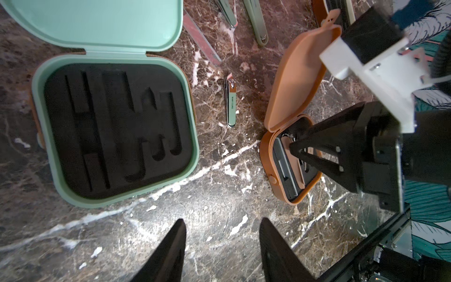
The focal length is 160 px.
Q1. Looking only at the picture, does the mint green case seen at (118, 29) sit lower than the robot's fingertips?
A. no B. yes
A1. A.

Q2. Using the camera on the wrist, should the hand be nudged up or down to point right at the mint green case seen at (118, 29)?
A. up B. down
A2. A.

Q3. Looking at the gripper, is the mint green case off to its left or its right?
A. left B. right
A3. A.

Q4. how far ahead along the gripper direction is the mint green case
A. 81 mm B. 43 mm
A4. A.

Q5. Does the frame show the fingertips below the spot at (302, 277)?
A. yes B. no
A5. B.

